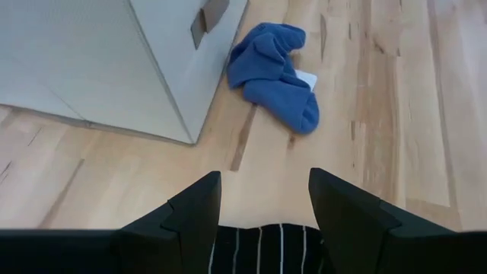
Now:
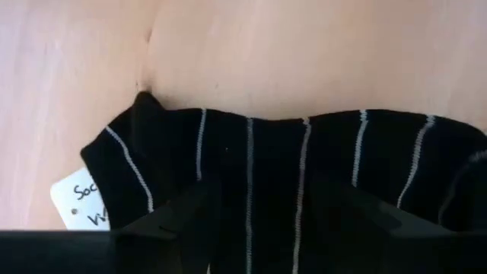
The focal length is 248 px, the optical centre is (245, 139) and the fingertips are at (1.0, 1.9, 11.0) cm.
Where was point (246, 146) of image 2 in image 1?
[235, 241]
